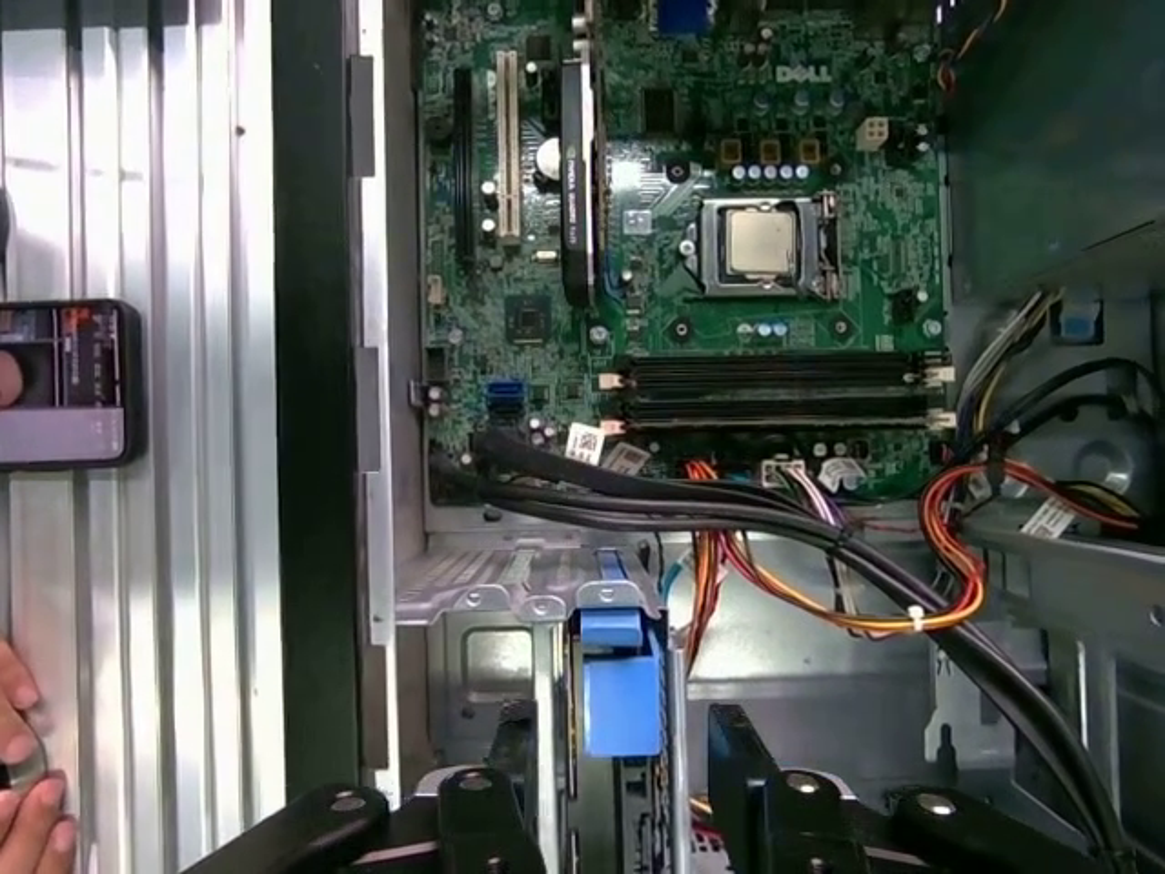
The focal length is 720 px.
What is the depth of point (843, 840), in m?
0.092
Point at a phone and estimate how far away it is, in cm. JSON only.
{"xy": [70, 354], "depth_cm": 33.6}
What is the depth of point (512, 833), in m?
0.094
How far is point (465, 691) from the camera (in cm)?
34.5
